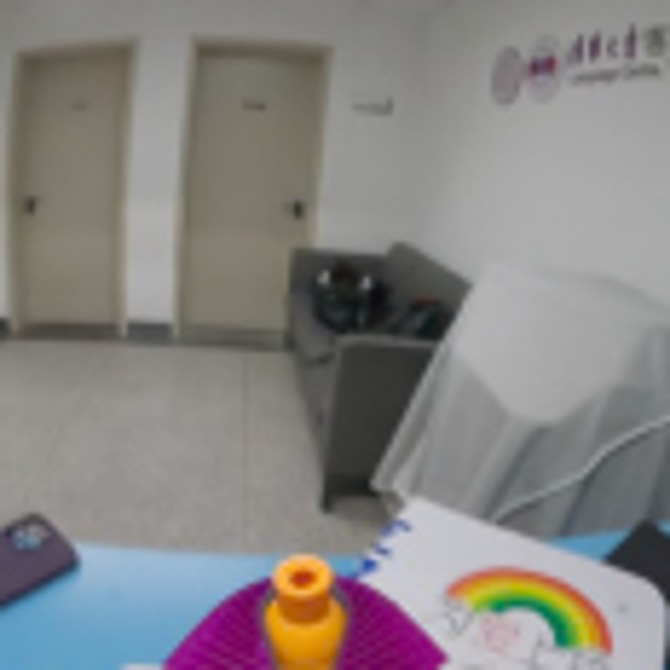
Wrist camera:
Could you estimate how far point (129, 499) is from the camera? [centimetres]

approximately 166.8 centimetres

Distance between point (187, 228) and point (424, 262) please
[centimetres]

approximately 162.3 centimetres

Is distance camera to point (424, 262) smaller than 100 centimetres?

no

